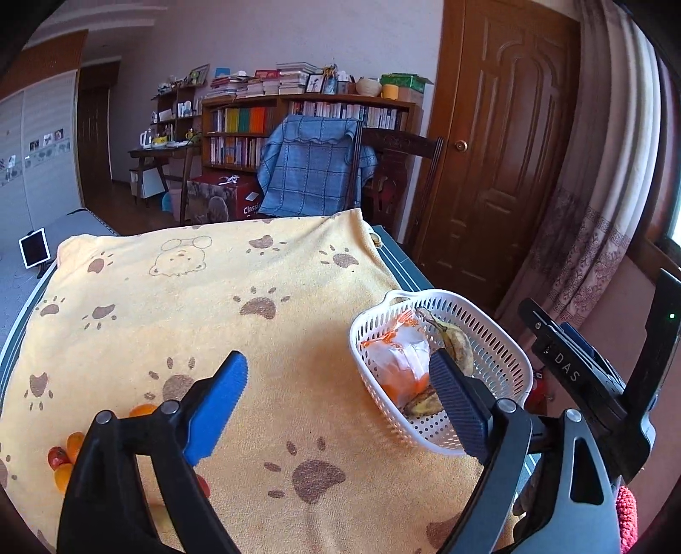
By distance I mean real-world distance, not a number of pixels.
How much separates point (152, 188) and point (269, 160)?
216.6 cm

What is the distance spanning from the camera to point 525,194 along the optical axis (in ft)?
3.759

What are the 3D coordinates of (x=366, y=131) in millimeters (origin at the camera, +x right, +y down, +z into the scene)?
(132, -693, 1072)

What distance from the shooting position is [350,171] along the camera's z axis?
118.8 cm

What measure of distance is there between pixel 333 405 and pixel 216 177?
1.768 metres

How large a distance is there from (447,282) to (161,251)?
63.48 inches

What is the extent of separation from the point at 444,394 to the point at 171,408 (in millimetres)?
103

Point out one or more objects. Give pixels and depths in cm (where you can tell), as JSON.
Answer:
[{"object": "spotted banana", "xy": [460, 345], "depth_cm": 25.9}, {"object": "tablet", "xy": [33, 253]}, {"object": "red fruit", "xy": [64, 456]}, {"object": "white perforated basket", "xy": [506, 353], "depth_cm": 23.5}, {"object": "yellow paw-print towel", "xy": [212, 298], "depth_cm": 32.0}]

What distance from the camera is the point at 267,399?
23.2 cm

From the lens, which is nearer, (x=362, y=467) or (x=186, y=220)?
(x=362, y=467)

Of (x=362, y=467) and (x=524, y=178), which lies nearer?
(x=362, y=467)

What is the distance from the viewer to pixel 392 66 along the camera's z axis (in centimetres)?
110.8

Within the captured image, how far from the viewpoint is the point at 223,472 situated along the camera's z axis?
16.3 cm

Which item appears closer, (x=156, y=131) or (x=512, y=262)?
(x=512, y=262)

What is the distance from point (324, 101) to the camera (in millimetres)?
1255

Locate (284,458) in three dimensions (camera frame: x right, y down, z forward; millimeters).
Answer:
(-47, 154, 187)

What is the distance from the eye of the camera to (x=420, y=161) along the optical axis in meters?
1.345

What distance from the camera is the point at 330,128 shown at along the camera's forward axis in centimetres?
111.6
